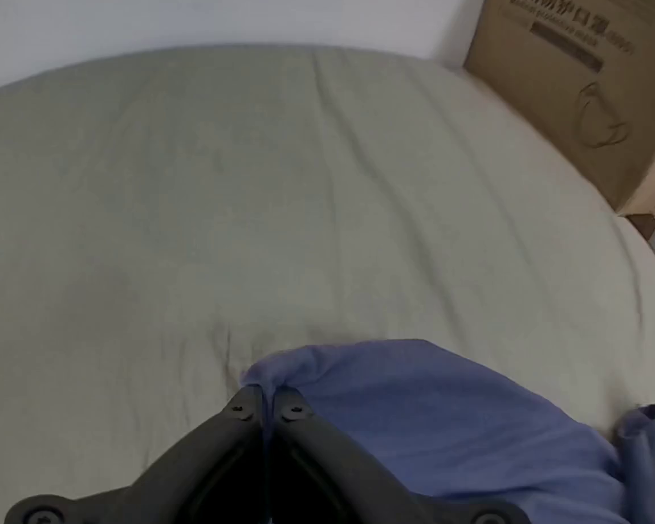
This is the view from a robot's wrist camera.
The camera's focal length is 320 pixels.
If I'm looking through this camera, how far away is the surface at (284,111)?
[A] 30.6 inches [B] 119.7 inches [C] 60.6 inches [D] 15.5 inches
[D] 15.5 inches
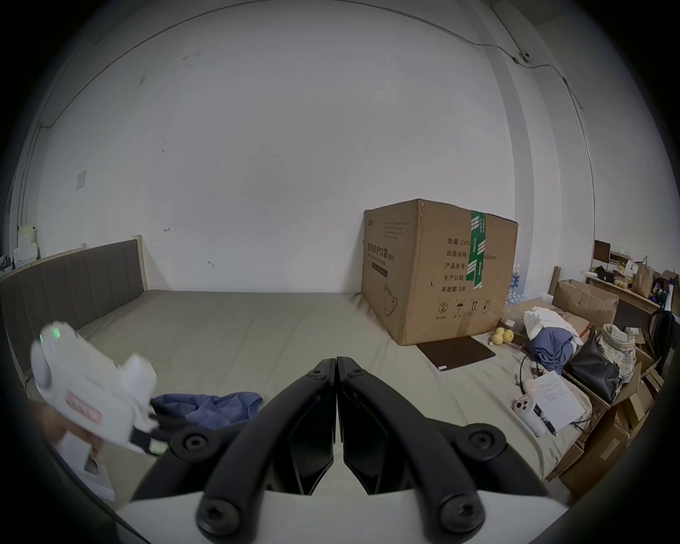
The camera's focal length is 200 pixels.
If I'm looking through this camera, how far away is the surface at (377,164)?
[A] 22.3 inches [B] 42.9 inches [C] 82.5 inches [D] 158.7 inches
[B] 42.9 inches
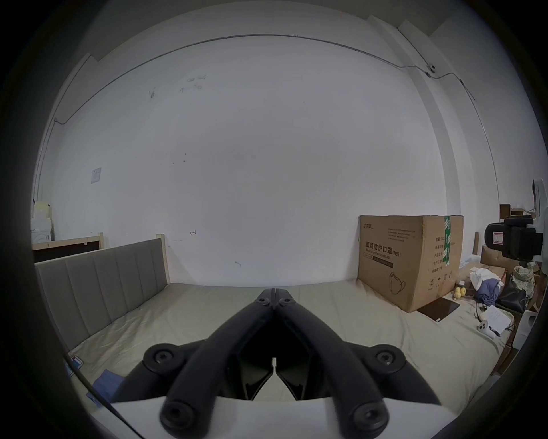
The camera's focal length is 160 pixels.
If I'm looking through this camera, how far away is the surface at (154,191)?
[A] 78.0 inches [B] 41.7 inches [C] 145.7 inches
[B] 41.7 inches
